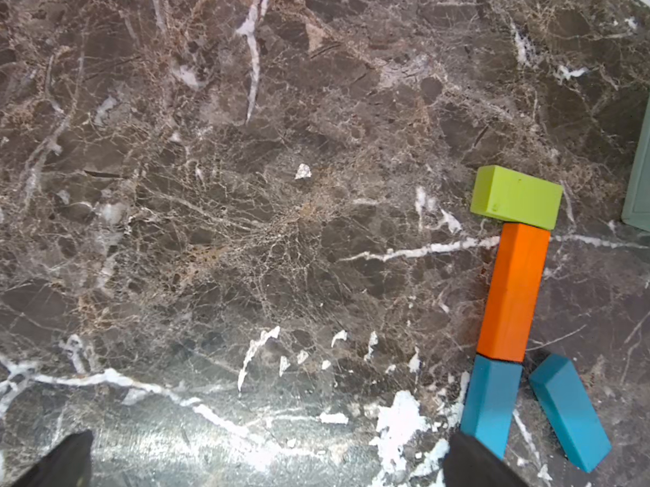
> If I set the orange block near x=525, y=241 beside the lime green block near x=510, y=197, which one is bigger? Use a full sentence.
Taking the orange block near x=525, y=241 and the lime green block near x=510, y=197 at their real sizes, the bigger is the orange block.
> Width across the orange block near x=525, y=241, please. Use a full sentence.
Edge to edge, the orange block near x=525, y=241 spans 3 cm.
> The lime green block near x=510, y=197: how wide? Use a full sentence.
A gripper closing on the lime green block near x=510, y=197 needs an opening of about 3 cm.
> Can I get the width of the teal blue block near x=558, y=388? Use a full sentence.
The breadth of the teal blue block near x=558, y=388 is about 4 cm.
